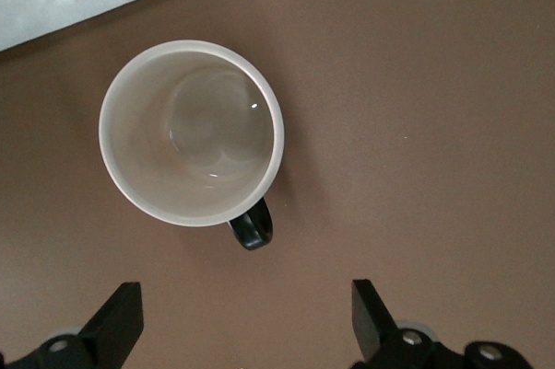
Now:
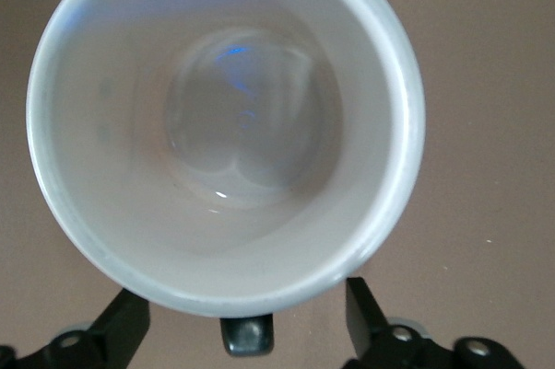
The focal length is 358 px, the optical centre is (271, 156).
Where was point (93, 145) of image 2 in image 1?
[138, 170]
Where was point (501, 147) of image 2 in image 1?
[385, 76]
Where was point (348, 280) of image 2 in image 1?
[309, 193]
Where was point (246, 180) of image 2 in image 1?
[234, 161]
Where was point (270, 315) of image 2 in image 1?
[260, 222]
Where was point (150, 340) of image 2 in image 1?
[219, 280]
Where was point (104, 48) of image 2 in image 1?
[124, 122]
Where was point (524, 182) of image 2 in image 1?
[410, 91]
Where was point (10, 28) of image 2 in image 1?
[67, 129]
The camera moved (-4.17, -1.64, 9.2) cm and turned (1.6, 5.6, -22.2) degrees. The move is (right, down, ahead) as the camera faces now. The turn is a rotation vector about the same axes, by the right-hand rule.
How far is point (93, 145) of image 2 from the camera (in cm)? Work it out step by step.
In image 1: (138, 170)
Lens distortion: small
Corrected for the turn = (138, 170) rotated by (-1.6, -5.6, 22.2) degrees = (100, 120)
Parallax in y = 120 − 145 = -25 px
Pixels from centre = 120 − 156 = -36 px
Depth = (focal length × move down − pixels from centre × move ahead) ÷ parallax = (358 × (-1.64) − (-36) × 9.2) ÷ (-25) = (-587.12 − (-331.2)) ÷ (-25) = -255.92 ÷ (-25) = 10.2 cm
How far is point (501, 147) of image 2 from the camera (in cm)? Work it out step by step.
In image 1: (385, 76)
Lens distortion: small
Corrected for the turn = (385, 76) rotated by (-1.6, -5.6, 22.2) degrees = (367, 129)
Parallax in x = 367 − 501 = -134 px
Pixels from centre = 367 − 271 = 96 px
Depth = (focal length × move right − pixels from centre × move ahead) ÷ parallax = (358 × (-4.17) − 96 × 9.2) ÷ (-134) = (-1492.86 − 883.2) ÷ (-134) = -2376.06 ÷ (-134) = 17.7 cm
